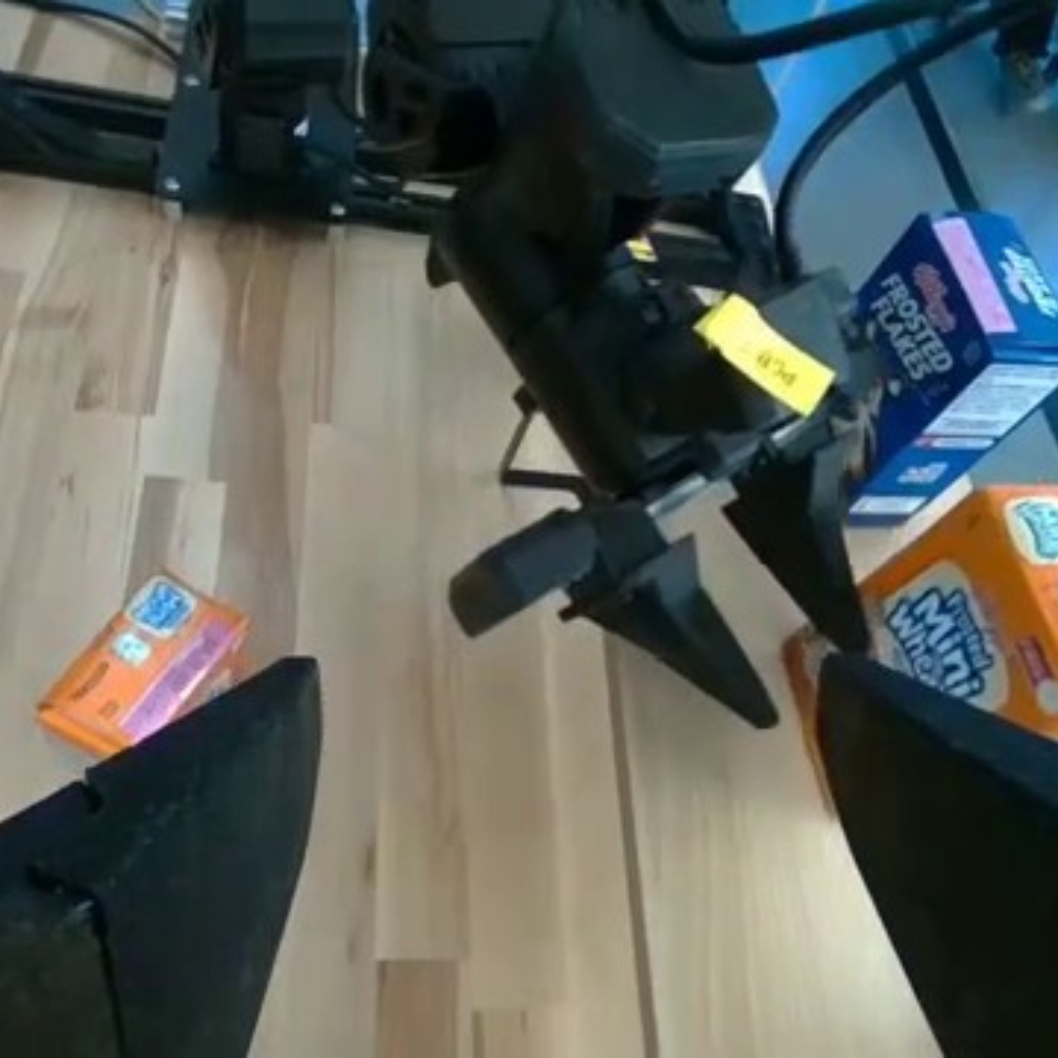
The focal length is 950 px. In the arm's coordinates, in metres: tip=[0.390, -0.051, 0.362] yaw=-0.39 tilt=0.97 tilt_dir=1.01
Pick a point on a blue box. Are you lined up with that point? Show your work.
Blue box: pixel (959, 307)
Going straight down, the gripper lands at: (316, 1036)
Error right in the picture ≈ 0.184 m
Error up in the picture ≈ 0.210 m
Picture right, in the arm's axes = (cos(yaw), sin(yaw)) = (cos(-0.39), sin(-0.39)) = (0.925, -0.380)
Picture up, in the arm's axes = (-sin(yaw), cos(yaw)) = (0.380, 0.925)
Move = error right × picture right + error up × picture up = 0.184 × (0.925, -0.380) + 0.210 × (0.380, 0.925) = (0.250, 0.124) m
New position = tip + move = (0.390, -0.051) + (0.250, 0.124) = (0.640, 0.073) m
Length of the move = √(0.250² + 0.124²) = 0.279 m
Lined up (within 0.02 m)? 0.279 ≥ 0.02, so no
